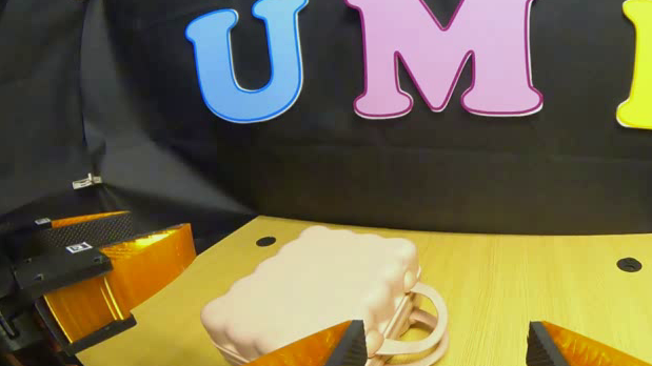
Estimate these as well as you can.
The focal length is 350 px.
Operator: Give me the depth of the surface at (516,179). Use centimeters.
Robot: The surface at (516,179) sits about 61 centimeters away.
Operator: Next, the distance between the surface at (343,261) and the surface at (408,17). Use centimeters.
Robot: Around 49 centimeters.
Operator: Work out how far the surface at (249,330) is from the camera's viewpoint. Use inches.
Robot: Somewhere near 14 inches.
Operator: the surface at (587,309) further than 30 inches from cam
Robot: no
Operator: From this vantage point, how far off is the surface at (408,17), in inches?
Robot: 21 inches from the camera.
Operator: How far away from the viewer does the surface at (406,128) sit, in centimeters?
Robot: Estimated at 66 centimeters.
